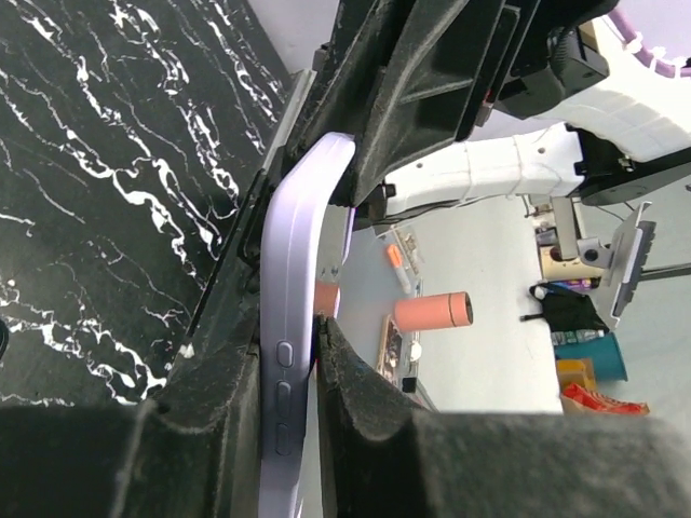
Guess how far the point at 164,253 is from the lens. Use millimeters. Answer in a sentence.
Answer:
In this image, the depth of the point at 164,253 is roughly 395 millimeters.
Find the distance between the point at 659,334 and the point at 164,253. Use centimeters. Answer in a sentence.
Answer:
The 3D distance between the point at 659,334 and the point at 164,253 comes to 318.7 centimeters.
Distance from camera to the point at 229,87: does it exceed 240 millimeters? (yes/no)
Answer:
Yes
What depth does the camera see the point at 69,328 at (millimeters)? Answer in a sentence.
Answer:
The camera is separated from the point at 69,328 by 299 millimeters.
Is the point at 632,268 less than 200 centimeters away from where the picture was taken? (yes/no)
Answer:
Yes
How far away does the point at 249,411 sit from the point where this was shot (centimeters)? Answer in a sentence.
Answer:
The point at 249,411 is at a depth of 8.0 centimeters.
